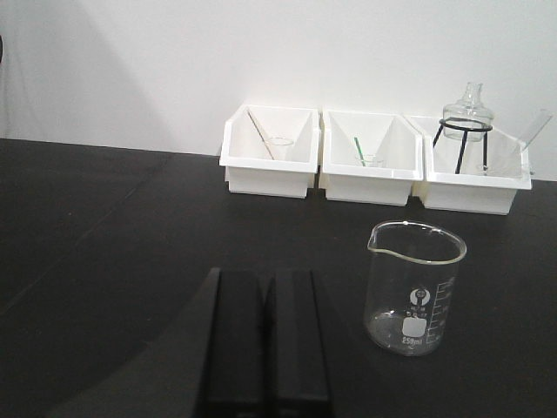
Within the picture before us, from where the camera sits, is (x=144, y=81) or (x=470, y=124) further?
(x=144, y=81)

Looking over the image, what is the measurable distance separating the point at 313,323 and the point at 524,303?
0.453m

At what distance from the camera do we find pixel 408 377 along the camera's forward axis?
343mm

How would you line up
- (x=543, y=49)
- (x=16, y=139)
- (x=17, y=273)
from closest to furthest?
(x=17, y=273) → (x=543, y=49) → (x=16, y=139)

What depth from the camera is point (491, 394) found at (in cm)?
33.0

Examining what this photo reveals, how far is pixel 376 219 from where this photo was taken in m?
0.635

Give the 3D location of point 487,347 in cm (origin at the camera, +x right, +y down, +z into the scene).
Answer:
(19.4, 14.0, 38.3)

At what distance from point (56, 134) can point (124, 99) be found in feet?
0.562

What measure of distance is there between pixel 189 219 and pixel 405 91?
19.56 inches

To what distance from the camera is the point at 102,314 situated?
397 millimetres

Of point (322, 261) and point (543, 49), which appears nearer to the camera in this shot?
point (322, 261)

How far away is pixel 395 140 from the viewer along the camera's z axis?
79.3cm

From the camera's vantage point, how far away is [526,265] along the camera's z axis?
52.9 centimetres

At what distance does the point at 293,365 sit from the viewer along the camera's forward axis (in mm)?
78

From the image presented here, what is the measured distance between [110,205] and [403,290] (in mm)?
449

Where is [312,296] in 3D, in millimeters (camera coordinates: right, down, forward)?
(10, 25, 100)

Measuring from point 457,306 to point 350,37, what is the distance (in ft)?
1.795

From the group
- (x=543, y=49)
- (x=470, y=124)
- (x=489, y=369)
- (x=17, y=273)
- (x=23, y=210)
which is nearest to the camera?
(x=489, y=369)

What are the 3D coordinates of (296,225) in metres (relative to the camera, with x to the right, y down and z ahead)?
(0.040, 0.051, 0.604)

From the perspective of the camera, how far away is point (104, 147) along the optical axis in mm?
905

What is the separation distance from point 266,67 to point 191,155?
9.26 inches

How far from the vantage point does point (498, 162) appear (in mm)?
716

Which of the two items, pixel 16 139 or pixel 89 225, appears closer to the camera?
pixel 89 225
